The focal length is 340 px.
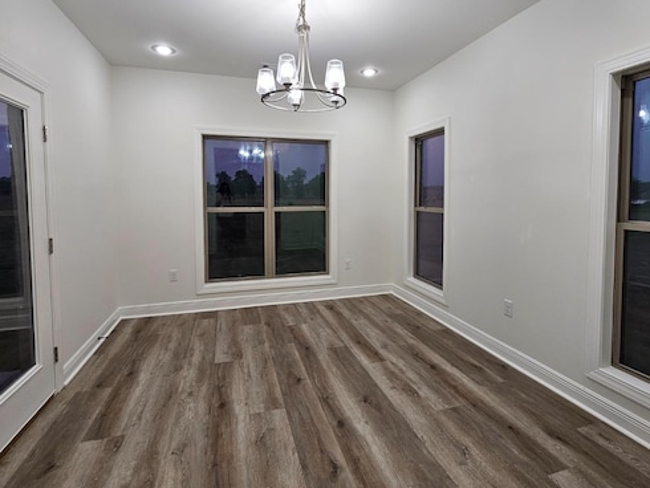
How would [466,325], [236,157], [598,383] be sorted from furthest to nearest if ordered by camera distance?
[236,157] → [466,325] → [598,383]

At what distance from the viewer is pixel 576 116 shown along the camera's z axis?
6.85 feet

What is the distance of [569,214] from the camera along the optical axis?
7.22 feet

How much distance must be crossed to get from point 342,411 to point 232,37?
123 inches

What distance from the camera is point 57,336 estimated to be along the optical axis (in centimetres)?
252

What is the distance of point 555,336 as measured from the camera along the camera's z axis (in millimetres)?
2370

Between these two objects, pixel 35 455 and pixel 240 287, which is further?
pixel 240 287

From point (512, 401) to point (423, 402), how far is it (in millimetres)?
592

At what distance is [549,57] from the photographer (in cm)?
222

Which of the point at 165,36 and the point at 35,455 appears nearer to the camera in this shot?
the point at 35,455

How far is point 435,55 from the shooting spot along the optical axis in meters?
3.21

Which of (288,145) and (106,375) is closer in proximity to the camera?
(106,375)

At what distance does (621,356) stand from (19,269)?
3.73 m

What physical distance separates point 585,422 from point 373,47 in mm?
3295

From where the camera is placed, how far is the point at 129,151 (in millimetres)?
3713

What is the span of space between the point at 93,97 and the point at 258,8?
6.01 feet

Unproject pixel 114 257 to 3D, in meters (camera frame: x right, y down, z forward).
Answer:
(-2.23, 0.12, 3.71)

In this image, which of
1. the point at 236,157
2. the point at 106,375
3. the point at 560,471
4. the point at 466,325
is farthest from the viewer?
the point at 236,157

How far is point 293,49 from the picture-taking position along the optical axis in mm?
3122

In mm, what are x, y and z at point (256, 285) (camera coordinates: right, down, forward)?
(-837, 494, 4287)

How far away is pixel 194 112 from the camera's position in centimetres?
382

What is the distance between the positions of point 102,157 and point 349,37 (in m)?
2.64

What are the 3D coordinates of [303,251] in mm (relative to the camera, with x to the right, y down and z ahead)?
(-284, 74, 4609)
